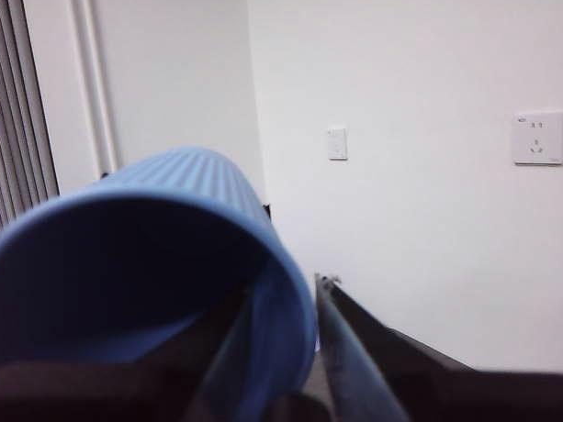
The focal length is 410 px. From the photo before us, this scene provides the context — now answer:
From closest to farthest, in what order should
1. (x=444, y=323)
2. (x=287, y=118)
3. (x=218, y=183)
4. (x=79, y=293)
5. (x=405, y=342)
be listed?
1. (x=405, y=342)
2. (x=218, y=183)
3. (x=79, y=293)
4. (x=444, y=323)
5. (x=287, y=118)

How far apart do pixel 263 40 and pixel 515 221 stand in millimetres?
886

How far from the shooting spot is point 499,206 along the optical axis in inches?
30.54

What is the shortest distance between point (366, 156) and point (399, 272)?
0.30 m

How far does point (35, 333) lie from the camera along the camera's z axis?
0.11 m

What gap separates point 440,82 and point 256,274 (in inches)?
30.88

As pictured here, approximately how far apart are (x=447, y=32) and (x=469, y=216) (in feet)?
1.18

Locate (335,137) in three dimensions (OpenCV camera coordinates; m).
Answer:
(0.144, -0.197, 1.093)

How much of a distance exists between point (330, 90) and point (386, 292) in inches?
21.63

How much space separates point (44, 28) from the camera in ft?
3.36

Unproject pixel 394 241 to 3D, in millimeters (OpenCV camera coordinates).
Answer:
(280, 76, 1019)

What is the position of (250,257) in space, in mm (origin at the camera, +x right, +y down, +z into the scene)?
(-13, 20, 179)

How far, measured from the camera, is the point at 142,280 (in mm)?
170

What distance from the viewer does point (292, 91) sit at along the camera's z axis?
1198mm

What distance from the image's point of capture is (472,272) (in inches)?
33.70

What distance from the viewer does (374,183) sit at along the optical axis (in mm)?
1028

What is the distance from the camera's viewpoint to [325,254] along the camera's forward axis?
1.26 meters

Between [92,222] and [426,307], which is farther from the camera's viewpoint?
[426,307]

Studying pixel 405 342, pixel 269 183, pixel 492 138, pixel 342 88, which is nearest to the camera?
pixel 405 342

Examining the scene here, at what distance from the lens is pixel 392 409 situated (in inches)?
2.81

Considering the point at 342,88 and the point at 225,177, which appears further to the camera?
the point at 342,88

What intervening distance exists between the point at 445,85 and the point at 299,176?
54.5cm
